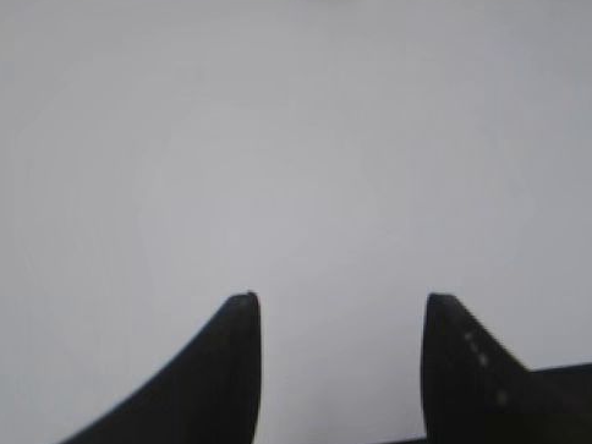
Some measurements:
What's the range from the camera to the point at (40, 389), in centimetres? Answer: around 31.7cm
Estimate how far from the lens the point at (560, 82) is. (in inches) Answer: around 15.2in
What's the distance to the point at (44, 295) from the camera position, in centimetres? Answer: around 33.5cm
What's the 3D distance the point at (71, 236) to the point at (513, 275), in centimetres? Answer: around 24.9cm
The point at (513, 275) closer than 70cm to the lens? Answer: yes
